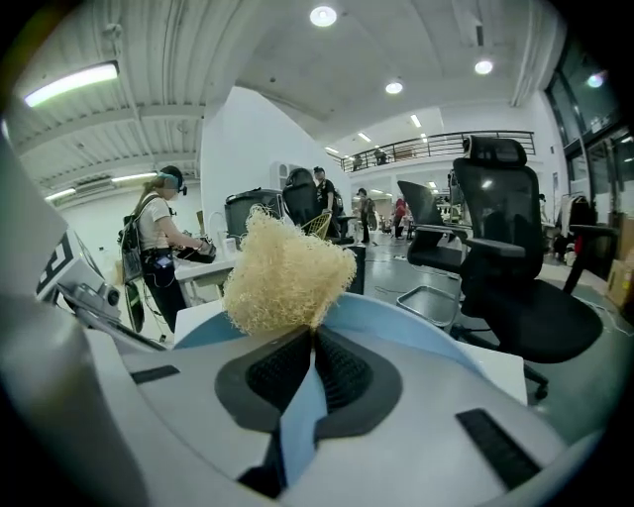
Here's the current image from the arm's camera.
From the lens, the point at column 383, row 129 is about 14.6 feet away.
From the lens, the point at column 391, row 271 is about 6.0 feet away.
From the lens, the sponge located at column 282, row 272 is about 0.4 feet away.
From the lens, the point at column 296, row 160 is about 9.6 feet away.
From the lens, the point at column 336, row 266 is about 0.3 feet away.
From the lens, the point at column 221, row 182 is about 5.0 feet away.
